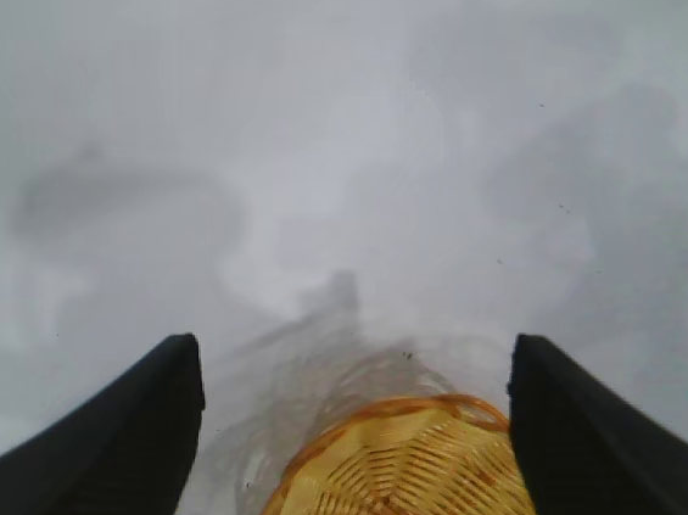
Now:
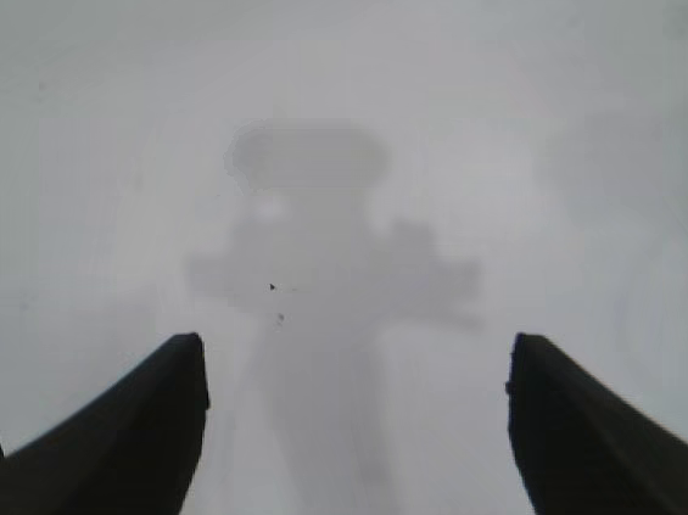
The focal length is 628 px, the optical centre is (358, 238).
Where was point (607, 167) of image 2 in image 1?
out of view
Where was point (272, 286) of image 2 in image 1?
out of view
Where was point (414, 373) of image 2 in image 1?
out of view
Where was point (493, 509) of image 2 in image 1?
out of view
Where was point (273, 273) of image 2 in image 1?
out of view
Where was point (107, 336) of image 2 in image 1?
out of view
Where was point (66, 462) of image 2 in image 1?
on the gripper
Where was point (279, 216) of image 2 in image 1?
out of view
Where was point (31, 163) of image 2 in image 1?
out of view
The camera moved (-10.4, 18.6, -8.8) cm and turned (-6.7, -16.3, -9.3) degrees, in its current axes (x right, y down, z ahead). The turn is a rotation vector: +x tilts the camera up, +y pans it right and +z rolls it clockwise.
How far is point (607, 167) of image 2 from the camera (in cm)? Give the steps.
In image 1: out of view, so can't triangulate
Depth by eye ≈ 36.4 cm
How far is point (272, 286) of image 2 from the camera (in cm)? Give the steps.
In image 1: out of view, so can't triangulate
Depth by eye ≈ 39.5 cm
